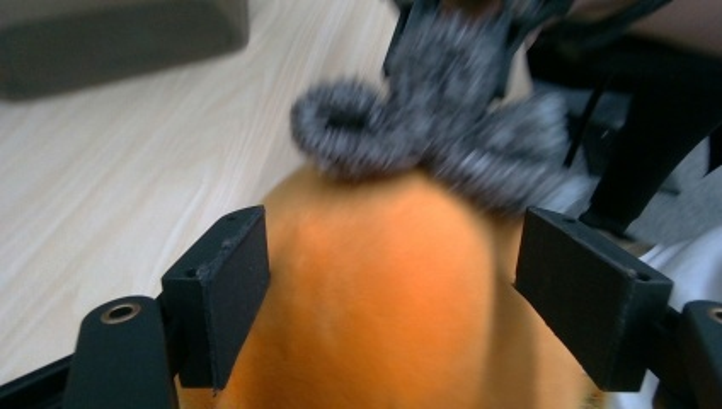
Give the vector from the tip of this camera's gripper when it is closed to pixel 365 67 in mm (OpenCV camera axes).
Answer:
(-6, -131, 218)

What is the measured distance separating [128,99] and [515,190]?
28.8cm

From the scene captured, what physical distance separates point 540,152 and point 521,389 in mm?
62

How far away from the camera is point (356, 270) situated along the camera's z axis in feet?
0.322

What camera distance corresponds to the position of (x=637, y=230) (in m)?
1.098

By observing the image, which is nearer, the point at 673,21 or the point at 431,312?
the point at 431,312

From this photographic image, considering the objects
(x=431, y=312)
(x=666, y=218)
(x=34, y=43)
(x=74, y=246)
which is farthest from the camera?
(x=666, y=218)

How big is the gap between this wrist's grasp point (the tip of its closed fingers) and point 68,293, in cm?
17.3

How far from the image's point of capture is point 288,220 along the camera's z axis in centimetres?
10.1

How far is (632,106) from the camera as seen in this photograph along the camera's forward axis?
39.7 cm

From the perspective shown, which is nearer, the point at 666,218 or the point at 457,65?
the point at 457,65

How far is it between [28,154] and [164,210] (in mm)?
104

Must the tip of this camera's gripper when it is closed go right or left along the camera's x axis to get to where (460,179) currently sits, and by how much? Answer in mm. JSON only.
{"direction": "right", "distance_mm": 18}

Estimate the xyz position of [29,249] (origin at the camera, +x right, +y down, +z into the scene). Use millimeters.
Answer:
(-176, 24, 195)

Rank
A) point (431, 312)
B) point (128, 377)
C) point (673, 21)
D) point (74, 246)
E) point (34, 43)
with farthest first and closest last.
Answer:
point (673, 21) → point (34, 43) → point (74, 246) → point (431, 312) → point (128, 377)

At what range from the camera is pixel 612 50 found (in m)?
0.288

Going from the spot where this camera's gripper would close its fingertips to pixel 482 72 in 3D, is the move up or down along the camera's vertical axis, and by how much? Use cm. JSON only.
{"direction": "up", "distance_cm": 4.6}

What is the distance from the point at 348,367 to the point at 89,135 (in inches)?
10.05

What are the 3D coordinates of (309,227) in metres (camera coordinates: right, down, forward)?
(-0.015, 0.007, 0.108)

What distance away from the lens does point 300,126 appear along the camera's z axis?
10.4 cm

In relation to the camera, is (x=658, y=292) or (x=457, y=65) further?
(x=457, y=65)

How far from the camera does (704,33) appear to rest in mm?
290

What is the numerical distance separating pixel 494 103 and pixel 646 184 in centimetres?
44.4

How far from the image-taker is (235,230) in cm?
8.2

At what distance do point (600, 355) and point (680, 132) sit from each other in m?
0.437

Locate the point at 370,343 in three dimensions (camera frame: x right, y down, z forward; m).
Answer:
(0.002, 0.034, 0.092)

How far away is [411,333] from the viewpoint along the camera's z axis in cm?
9.1
